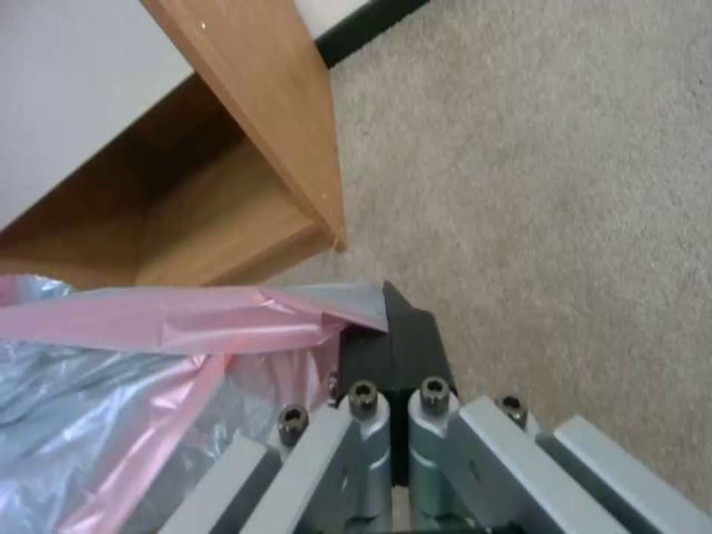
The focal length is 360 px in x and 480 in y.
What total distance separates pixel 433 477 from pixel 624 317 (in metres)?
0.397

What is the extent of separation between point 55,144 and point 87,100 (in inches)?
2.45

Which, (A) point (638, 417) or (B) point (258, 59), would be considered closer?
(A) point (638, 417)

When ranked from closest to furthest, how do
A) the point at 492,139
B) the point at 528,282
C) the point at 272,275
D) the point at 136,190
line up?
the point at 528,282 < the point at 492,139 < the point at 272,275 < the point at 136,190

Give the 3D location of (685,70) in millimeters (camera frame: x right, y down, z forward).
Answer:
(402, -182, 439)

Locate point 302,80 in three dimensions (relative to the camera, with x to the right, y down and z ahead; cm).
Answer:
(-8.8, -22.4, 57.0)

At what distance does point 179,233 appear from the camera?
0.652 m

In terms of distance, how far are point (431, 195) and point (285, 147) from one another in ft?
0.705

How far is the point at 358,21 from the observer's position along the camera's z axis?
675mm

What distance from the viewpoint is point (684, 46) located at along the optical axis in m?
0.449

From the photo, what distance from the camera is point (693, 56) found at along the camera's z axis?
0.440 metres

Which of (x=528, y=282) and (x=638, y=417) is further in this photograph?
(x=528, y=282)

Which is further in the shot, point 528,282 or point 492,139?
point 492,139

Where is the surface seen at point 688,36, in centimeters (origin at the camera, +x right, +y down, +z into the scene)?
(41.5, -21.9, 45.0)

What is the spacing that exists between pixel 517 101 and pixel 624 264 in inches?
9.05

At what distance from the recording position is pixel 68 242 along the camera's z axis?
0.559 metres

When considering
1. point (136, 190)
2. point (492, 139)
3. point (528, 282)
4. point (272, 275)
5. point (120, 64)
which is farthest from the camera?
point (136, 190)

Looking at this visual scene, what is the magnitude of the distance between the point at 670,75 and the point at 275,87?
1.632 feet

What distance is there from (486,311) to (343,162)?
0.319m

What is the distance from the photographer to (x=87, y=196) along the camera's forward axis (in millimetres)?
610

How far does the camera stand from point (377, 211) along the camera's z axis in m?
0.564

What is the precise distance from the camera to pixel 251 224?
0.582m

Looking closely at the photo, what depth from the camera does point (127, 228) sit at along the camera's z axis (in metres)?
0.671
